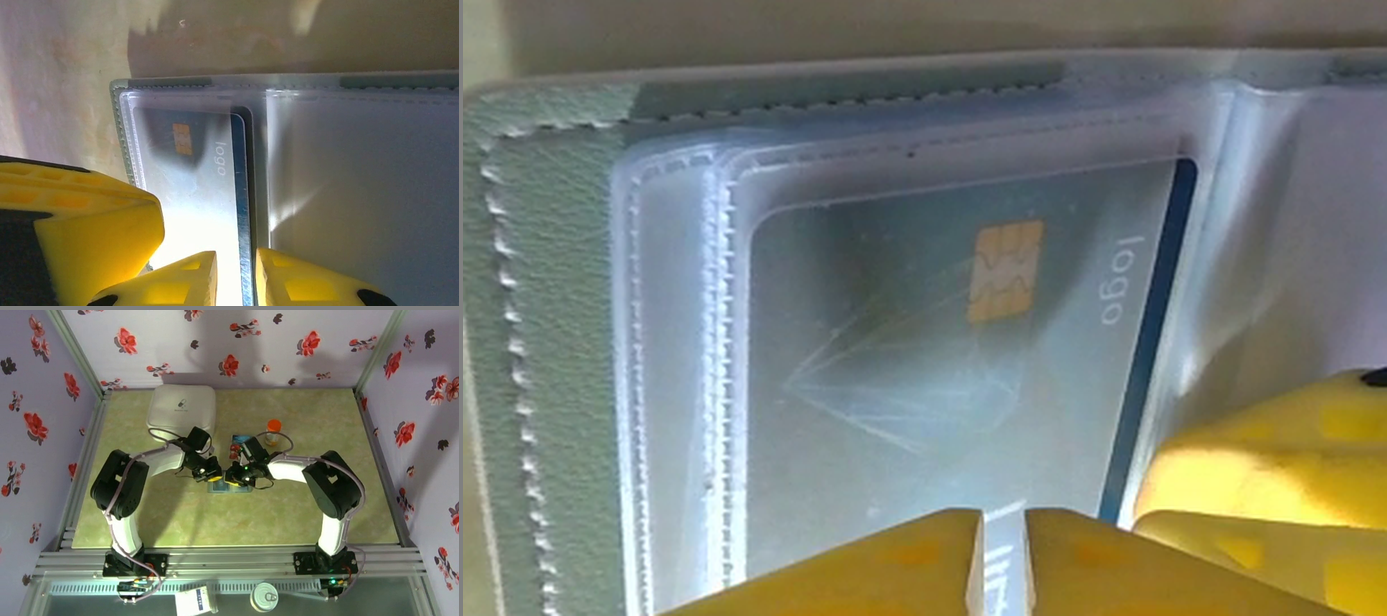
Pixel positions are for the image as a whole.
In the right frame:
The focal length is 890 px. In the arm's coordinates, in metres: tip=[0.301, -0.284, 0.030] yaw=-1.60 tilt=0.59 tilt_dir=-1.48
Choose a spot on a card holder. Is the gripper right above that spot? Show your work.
Card holder: at (518, 356)
Spot straight below the gripper: (944, 433)
Gap right in the image ≈ -0.041 m
Gap up in the image ≈ 0.023 m
Image right, in the arm's axes = (cos(yaw), sin(yaw)) = (cos(-1.60), sin(-1.60)) = (-0.029, -1.000)
Image up, in the arm's axes = (-sin(yaw), cos(yaw)) = (1.000, -0.029)
Move = gap right × image right + gap up × image up = -0.041 × (-0.029, -1.000) + 0.023 × (1.000, -0.029) = (0.024, 0.040) m
Goal = tip + move = (0.301, -0.284) + (0.024, 0.040) = (0.325, -0.244) m
Distance to move = √(0.024² + 0.040²) = 0.047 m
Lined up (within 0.02 m)? 0.047 ≥ 0.02, so no
